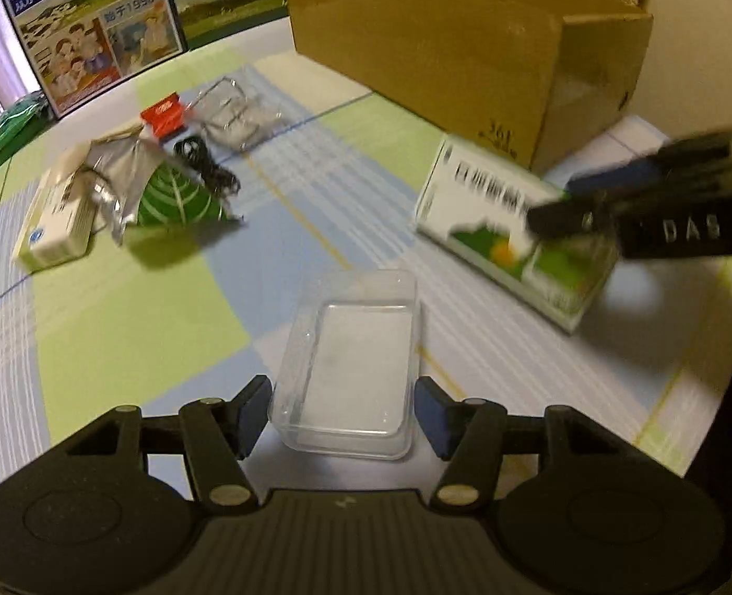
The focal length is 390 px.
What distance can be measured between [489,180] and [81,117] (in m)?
0.517

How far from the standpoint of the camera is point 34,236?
22.8cm

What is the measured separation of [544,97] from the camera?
0.664 ft

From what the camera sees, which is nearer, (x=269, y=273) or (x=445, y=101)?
(x=269, y=273)

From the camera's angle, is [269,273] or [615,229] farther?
[269,273]

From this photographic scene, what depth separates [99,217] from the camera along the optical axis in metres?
0.269

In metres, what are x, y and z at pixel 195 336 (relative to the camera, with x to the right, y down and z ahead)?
(-0.097, 0.023, 0.208)

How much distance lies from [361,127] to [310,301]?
17.8cm

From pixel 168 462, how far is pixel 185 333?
77mm

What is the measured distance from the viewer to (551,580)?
0.039 meters

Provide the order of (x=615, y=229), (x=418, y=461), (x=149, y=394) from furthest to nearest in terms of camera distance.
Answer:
(x=149, y=394)
(x=418, y=461)
(x=615, y=229)

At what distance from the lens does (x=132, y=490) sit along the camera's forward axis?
0.054 m

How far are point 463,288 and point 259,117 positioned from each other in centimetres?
23.7

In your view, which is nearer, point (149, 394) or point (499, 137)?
point (149, 394)

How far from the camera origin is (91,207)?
0.262 m

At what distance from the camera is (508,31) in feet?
0.616

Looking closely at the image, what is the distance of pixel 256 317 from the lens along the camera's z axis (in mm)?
214

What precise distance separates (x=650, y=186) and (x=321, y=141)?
0.256 m

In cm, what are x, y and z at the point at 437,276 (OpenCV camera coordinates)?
(4.2, -1.2, 22.3)

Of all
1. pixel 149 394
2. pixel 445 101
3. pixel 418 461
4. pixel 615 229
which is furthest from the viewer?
pixel 445 101

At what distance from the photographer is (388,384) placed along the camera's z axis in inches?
7.38

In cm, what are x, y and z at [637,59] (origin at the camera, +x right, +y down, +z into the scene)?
(26.3, -22.2, 25.1)

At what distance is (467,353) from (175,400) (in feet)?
0.512
